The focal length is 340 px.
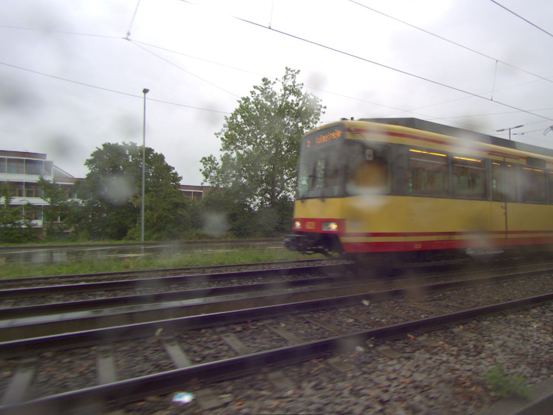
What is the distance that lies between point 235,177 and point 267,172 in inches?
139

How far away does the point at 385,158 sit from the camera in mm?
7791

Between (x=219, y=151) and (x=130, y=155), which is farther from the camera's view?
(x=130, y=155)

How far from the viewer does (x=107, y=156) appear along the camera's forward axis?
3364cm

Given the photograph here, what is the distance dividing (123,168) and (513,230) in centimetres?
3244

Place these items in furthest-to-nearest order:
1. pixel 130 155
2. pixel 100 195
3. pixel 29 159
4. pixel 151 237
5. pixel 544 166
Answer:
pixel 29 159 > pixel 130 155 > pixel 100 195 > pixel 151 237 > pixel 544 166

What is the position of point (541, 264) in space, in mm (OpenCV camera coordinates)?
(7991, 1659, 9954)

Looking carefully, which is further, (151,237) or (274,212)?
(274,212)

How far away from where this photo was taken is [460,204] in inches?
352

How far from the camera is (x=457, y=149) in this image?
8.88 meters

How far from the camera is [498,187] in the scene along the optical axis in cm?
978

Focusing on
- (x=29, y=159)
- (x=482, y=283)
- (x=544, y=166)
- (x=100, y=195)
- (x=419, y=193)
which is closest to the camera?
(x=482, y=283)

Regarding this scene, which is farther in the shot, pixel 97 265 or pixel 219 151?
pixel 219 151

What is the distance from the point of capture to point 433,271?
799cm

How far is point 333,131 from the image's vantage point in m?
8.94

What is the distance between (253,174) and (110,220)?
584 inches

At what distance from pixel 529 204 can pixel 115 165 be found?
3414 centimetres

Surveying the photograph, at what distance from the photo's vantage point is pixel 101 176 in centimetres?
3205

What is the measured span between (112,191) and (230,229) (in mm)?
15465

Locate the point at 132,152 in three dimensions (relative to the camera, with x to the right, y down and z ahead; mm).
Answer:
(-14534, -5341, 34926)

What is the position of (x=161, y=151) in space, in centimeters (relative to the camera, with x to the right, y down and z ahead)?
(-1257, -591, 3792)

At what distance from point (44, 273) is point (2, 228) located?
77.9 feet

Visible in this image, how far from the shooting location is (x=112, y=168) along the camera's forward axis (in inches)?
1332
